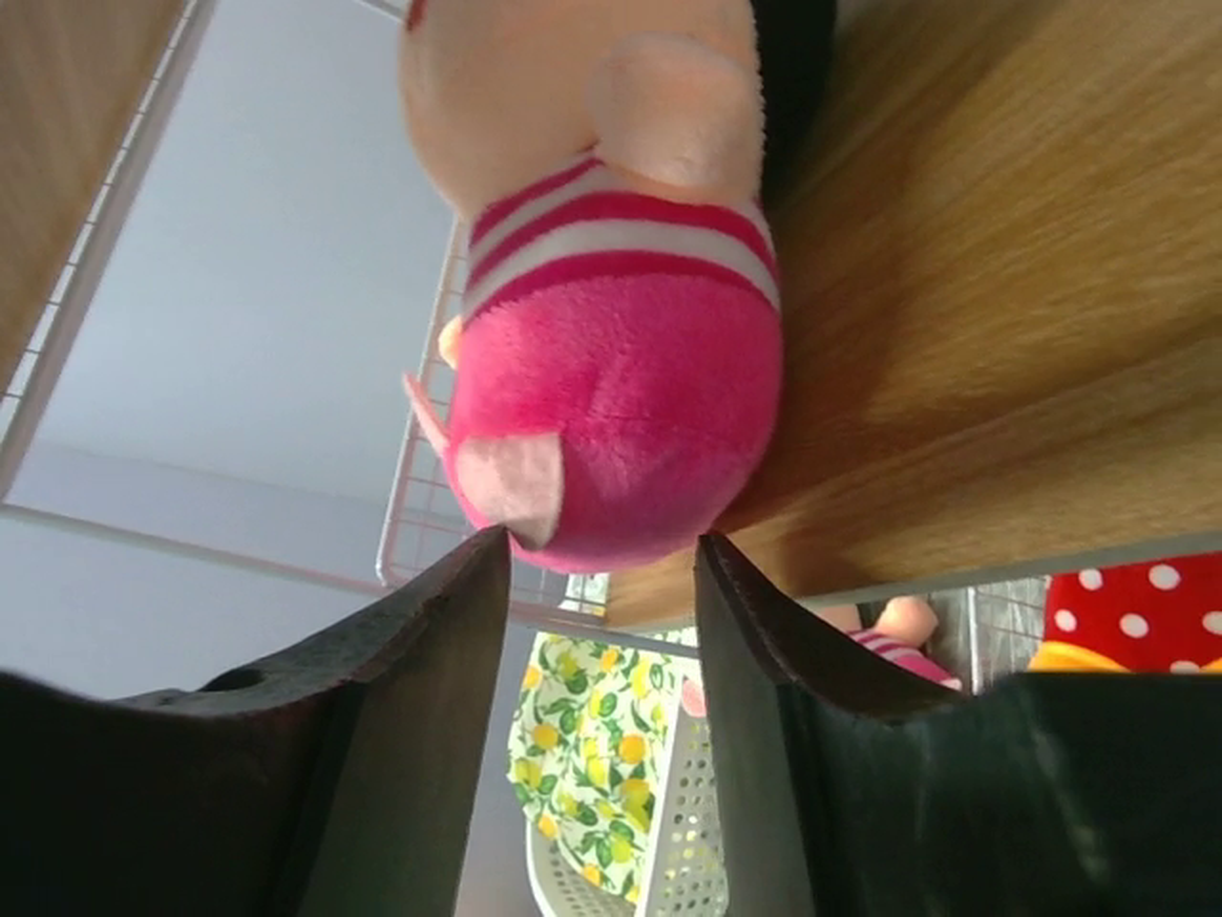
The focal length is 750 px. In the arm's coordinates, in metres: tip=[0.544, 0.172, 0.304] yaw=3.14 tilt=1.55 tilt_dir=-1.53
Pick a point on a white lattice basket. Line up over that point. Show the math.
White lattice basket: at (684, 877)
Going straight down, the gripper lands at: (598, 547)
Gap right in the picture ≈ -0.367 m, ignoring height (the point only appears right of the landing spot because of the viewpoint)
Gap up in the picture ≈ -0.002 m
Picture right, in the arm's axes = (cos(yaw), sin(yaw)) = (cos(3.14), sin(3.14)) = (-1.000, 0.002)
Picture up, in the arm's axes = (-sin(yaw), cos(yaw)) = (-0.002, -1.000)
Move = gap right × picture right + gap up × picture up = -0.367 × (-1.000, 0.002) + (-0.002) × (-0.002, -1.000) = (0.367, 0.001) m
Goal = tip + move = (0.544, 0.172) + (0.367, 0.001) = (0.911, 0.173) m
Length of the move = √(0.367² + 0.001²) = 0.367 m
Lined up already (within 0.02 m)? 0.367 ≥ 0.02, so no
